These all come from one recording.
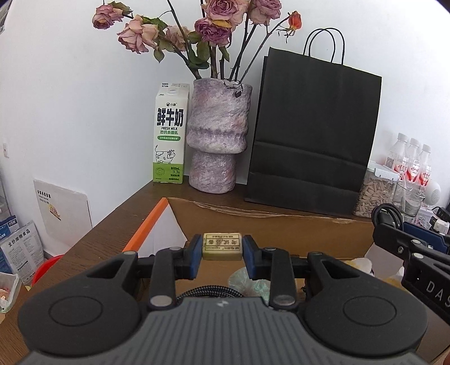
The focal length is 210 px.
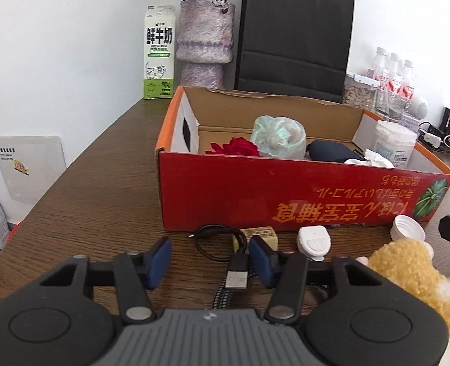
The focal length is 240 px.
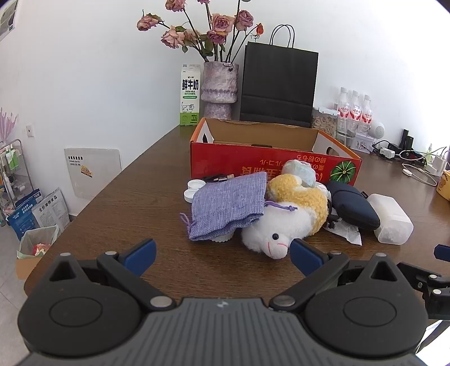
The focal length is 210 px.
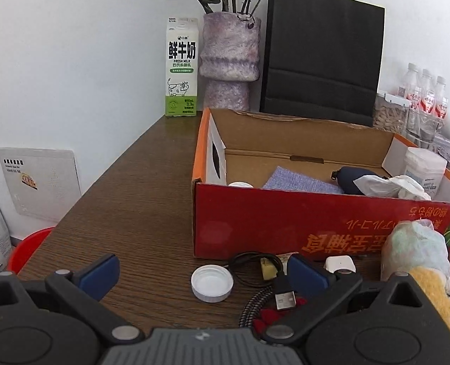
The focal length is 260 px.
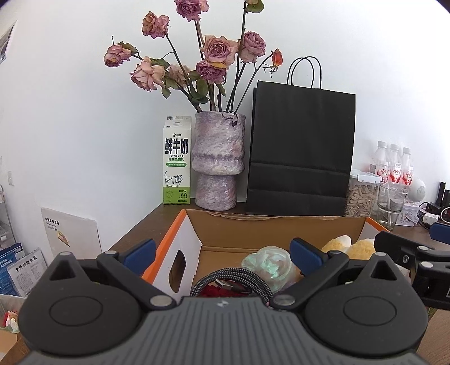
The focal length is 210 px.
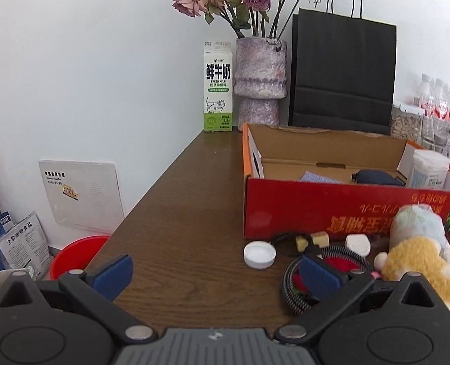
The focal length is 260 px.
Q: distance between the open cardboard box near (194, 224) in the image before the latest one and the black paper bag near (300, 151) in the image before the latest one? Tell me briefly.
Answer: Close to 30.2 centimetres.
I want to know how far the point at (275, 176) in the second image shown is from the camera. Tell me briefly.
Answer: Approximately 16.4 centimetres.
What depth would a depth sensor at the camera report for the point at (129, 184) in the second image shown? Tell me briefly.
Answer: It's about 24.2 centimetres away.
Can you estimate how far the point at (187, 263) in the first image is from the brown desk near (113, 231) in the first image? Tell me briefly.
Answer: Estimated: 25.1 centimetres.
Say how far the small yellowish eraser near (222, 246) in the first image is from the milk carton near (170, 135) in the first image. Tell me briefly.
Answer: Close to 37.0 centimetres.
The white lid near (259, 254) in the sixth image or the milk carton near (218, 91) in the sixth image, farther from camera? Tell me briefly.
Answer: the milk carton
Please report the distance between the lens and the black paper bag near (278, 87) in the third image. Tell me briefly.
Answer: Close to 64.1 centimetres.
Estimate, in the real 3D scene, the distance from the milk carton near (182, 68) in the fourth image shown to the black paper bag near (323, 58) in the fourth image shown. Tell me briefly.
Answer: roughly 30.4 centimetres
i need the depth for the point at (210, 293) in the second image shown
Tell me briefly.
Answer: Around 14.7 centimetres.
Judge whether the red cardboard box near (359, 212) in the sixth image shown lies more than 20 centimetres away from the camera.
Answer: Yes.
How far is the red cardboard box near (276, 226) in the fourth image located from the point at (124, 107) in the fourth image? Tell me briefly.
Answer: Around 63.6 centimetres.
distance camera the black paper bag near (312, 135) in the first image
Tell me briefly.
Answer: 38.1 centimetres or so.
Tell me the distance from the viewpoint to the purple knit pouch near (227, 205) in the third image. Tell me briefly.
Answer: I'd say 23.3 centimetres.
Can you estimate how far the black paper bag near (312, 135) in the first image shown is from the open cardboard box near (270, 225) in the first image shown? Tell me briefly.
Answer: Estimated: 22.6 centimetres.
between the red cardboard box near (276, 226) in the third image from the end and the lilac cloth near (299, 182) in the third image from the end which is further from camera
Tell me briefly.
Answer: The more distant is the lilac cloth.
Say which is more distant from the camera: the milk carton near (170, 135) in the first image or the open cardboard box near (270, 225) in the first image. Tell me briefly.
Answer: The milk carton sits farther back.
